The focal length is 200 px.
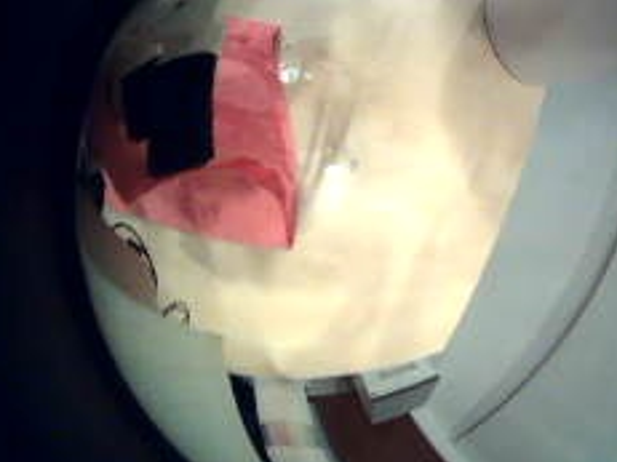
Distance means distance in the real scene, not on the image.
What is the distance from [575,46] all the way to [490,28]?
10.9 cm

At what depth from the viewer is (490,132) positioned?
0.152 meters

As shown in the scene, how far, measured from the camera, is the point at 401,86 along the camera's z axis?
0.147 m

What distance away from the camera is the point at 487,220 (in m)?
0.209

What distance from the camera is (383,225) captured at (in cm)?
21.2

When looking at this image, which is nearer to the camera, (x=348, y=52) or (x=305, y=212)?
(x=348, y=52)

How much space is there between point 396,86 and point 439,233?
184 mm

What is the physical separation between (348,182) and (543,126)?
761mm

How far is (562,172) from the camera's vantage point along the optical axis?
0.239m

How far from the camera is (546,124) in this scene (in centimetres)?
26.2

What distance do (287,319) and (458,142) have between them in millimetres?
298

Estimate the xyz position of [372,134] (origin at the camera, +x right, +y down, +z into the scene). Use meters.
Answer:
(0.052, -0.089, 0.170)

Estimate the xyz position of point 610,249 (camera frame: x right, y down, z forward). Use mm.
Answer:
(739, 120, 106)

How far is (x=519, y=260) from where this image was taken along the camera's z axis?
0.430 metres

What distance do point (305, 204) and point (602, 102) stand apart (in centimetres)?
85.9

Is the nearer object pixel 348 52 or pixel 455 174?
pixel 348 52

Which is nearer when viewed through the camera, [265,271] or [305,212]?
[305,212]

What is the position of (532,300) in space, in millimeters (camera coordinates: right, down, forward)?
(691, 303, 378)

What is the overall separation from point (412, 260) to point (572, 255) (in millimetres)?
601

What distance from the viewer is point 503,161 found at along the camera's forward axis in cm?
16.6

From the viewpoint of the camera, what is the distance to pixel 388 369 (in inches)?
36.72
